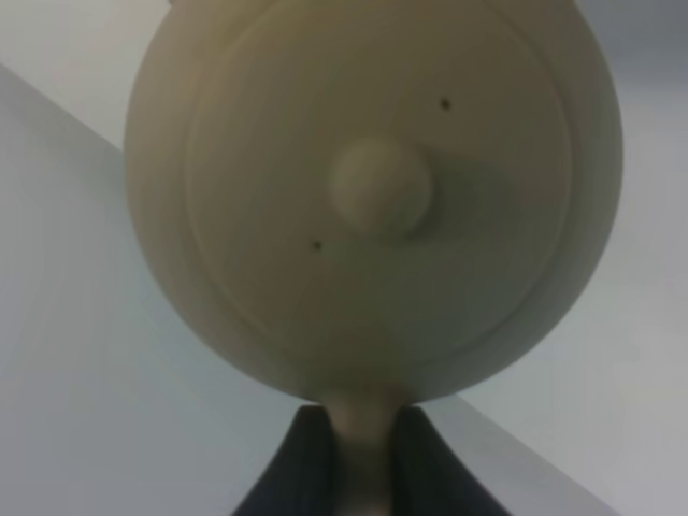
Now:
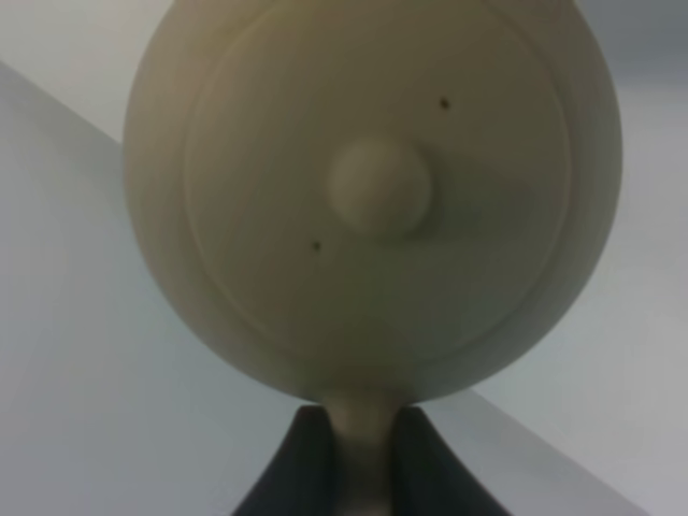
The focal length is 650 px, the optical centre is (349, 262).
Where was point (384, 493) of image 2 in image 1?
on the gripper
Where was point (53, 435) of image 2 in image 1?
[13, 424]
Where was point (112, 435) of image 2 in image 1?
[74, 425]
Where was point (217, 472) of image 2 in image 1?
[182, 463]
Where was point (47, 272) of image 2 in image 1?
[10, 257]
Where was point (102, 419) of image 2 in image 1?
[65, 408]
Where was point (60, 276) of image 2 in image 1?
[23, 262]
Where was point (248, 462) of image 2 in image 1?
[214, 453]
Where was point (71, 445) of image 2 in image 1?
[32, 434]
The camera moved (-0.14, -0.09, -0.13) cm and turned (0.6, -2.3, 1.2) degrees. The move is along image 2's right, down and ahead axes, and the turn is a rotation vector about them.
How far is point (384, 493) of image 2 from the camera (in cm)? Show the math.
Match in image 1: it moves with the camera, so can't triangulate
Depth ≈ 10.6 cm
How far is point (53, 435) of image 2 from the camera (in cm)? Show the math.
Match in image 1: (13, 424)
Lens distortion: small
Without the rotation = (13, 424) rotated by (-0.6, 2.3, -1.2) degrees = (48, 435)
Parallax in x = 48 - 53 = -5 px, too small to triangulate
Depth ≈ 35.9 cm
